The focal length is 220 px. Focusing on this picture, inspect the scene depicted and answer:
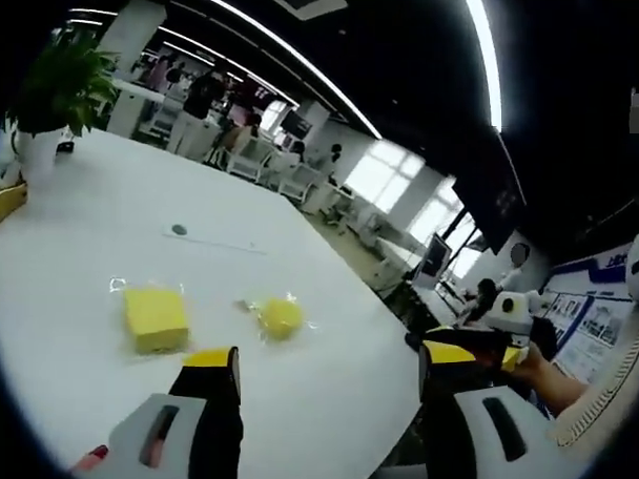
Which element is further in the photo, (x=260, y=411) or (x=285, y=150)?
(x=285, y=150)

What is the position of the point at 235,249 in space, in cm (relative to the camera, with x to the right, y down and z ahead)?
(-21.3, 2.4, 53.9)

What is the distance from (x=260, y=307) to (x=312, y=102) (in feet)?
21.999

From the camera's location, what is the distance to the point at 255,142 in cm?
244.0

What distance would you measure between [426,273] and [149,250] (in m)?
1.006

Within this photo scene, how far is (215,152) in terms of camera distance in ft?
9.481

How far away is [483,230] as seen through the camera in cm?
81.9

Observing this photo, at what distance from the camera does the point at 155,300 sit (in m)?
0.231

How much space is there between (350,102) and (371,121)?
34.57 inches

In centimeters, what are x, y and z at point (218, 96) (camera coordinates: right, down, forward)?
(-121.3, -169.6, 203.3)

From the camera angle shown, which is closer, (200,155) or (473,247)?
(473,247)

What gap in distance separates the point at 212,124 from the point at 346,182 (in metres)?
3.970

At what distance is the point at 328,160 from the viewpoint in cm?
352.2

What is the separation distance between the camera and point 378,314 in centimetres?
71.4

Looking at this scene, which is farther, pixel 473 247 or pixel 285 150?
pixel 285 150

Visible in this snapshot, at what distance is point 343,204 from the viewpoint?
4.962m

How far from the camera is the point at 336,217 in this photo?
16.271ft

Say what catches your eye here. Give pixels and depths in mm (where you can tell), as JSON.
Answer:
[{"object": "white table", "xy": [83, 255]}, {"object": "rounder block", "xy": [281, 316], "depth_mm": 377}, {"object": "square block", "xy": [155, 318], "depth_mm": 210}, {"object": "potted plant", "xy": [62, 82]}]
